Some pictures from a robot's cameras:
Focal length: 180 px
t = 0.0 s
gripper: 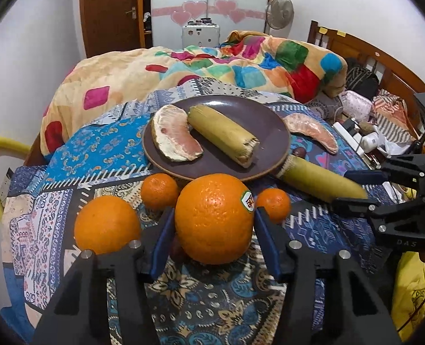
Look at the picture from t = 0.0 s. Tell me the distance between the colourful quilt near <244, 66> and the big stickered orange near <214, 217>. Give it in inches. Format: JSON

{"estimate_in": 25.7}

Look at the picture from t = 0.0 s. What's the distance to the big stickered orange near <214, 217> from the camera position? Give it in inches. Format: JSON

{"estimate_in": 3.7}

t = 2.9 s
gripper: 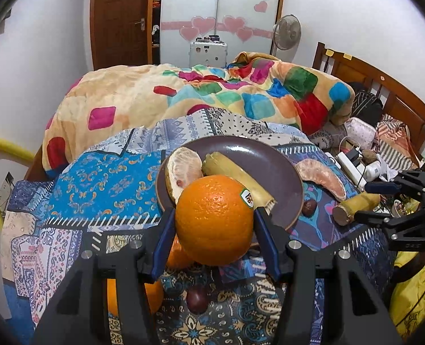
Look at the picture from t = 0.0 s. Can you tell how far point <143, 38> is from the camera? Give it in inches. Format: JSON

{"estimate_in": 52.9}

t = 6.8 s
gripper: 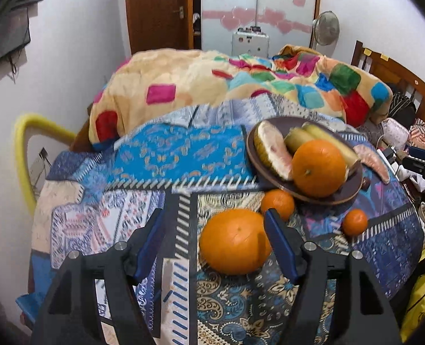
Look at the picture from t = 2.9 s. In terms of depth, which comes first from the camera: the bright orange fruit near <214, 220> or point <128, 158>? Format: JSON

{"estimate": "bright orange fruit near <214, 220>"}

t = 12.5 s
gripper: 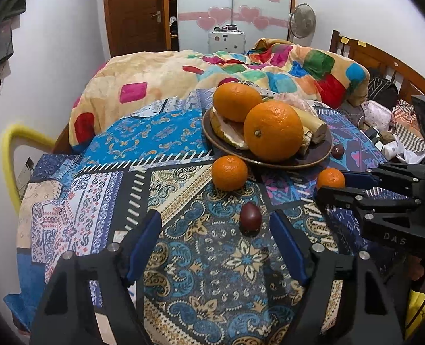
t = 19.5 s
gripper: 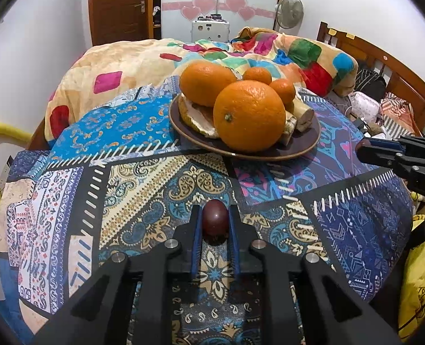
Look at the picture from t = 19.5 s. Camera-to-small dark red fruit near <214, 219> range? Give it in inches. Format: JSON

{"estimate_in": 4.4}

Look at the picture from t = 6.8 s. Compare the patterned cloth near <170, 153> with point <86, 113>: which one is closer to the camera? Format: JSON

{"estimate": "patterned cloth near <170, 153>"}

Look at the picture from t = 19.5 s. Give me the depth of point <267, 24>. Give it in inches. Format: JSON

{"estimate_in": 58.0}

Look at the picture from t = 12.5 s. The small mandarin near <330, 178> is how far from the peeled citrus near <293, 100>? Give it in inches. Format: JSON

{"estimate_in": 6.7}

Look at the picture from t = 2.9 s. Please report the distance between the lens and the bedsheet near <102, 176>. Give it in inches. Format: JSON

{"estimate_in": 9.2}

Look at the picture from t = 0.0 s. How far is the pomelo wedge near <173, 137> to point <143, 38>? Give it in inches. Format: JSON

{"estimate_in": 75.6}

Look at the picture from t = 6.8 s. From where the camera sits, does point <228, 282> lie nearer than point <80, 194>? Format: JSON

{"estimate": true}

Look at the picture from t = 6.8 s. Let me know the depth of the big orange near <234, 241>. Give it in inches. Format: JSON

{"estimate_in": 5.0}

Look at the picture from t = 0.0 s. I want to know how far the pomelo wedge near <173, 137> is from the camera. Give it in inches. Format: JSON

{"estimate_in": 7.9}

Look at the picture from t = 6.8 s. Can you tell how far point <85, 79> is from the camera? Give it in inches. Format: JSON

{"estimate_in": 45.0}

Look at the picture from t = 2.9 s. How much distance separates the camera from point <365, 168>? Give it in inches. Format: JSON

{"estimate_in": 19.5}

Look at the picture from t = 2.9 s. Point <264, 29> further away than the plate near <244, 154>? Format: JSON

{"estimate": true}

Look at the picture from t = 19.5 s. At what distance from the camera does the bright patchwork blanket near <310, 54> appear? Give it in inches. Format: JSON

{"estimate_in": 20.1}

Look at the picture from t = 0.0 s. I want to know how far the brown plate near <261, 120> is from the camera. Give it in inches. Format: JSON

{"estimate_in": 9.8}

